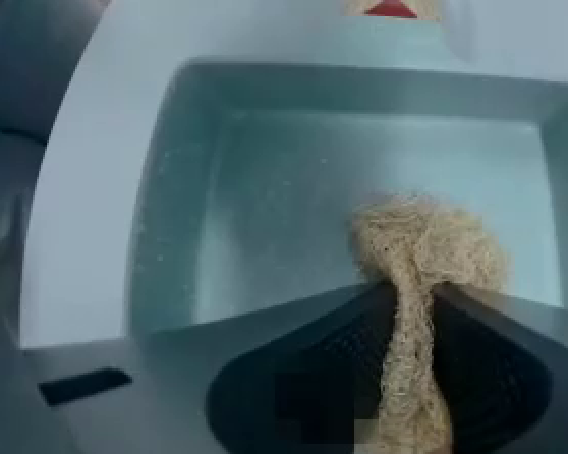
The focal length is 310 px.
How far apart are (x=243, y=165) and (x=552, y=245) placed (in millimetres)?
136

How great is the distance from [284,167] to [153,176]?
0.165 feet

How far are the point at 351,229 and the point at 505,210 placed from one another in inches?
2.50

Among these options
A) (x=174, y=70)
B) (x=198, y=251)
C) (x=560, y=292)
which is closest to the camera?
(x=560, y=292)

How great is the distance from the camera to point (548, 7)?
0.098 metres

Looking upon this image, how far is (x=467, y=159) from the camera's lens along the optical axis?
0.354 feet

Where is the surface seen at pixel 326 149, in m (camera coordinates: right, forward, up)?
(0.017, 0.128, 0.032)

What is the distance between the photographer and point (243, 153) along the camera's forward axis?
0.140m

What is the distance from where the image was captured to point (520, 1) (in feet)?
0.342

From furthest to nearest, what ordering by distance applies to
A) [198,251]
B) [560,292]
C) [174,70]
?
1. [174,70]
2. [198,251]
3. [560,292]

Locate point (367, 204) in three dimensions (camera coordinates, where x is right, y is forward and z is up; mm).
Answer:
(32, 121, 8)

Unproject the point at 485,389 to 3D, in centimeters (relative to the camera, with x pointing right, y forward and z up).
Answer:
(4.7, 6.9, -4.7)

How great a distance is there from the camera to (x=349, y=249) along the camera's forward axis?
0.122 m

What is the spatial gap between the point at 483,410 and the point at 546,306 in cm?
5.2

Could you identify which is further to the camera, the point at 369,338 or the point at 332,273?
the point at 332,273

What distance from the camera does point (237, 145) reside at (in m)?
0.141

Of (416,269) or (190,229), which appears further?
(190,229)

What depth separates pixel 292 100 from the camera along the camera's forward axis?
0.126 meters

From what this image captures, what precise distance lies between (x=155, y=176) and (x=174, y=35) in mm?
100

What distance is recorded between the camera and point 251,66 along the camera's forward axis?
0.361ft

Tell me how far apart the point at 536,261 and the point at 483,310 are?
0.048 m

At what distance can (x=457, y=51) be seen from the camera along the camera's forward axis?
0.115m

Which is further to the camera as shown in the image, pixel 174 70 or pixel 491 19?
pixel 174 70
